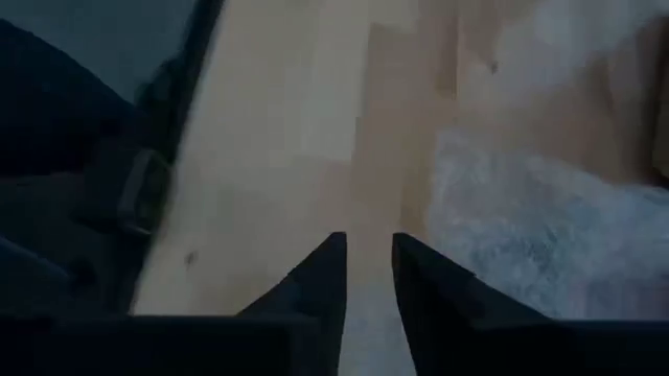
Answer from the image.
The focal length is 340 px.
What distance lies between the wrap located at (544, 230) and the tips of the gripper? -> 22.6 cm.
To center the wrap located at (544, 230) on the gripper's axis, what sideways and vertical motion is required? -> Right 15.7 cm, then down 7.0 cm.
